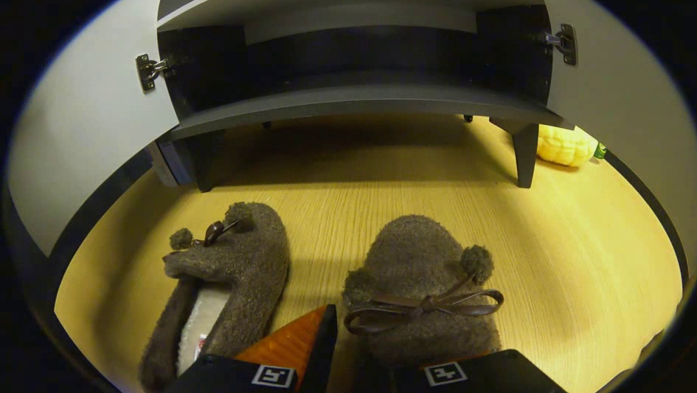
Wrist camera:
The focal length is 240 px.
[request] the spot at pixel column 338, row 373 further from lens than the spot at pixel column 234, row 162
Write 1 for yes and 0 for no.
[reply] 0
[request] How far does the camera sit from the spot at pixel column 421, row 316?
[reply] Its depth is about 10.2 centimetres.
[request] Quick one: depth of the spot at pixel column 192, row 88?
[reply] That's 26.0 centimetres.
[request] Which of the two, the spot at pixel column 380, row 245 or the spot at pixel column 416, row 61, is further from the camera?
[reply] I'd go with the spot at pixel column 416, row 61.
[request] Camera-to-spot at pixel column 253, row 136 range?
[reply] Close to 49.1 centimetres.
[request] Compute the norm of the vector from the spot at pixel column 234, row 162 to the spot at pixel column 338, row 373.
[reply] About 40.2 centimetres, straight-line.
